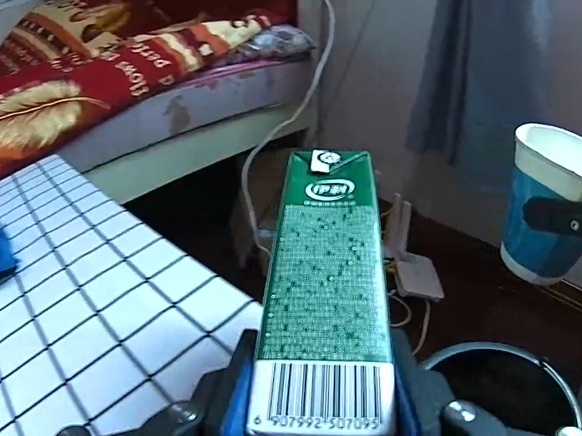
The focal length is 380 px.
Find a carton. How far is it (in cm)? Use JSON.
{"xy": [323, 292], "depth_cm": 11.3}
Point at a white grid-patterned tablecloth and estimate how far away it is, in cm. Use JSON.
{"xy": [38, 316], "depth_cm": 22.5}
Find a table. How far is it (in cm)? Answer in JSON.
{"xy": [83, 316], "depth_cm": 22.8}
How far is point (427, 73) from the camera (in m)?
0.658
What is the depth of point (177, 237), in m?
1.046
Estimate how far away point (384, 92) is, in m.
0.918
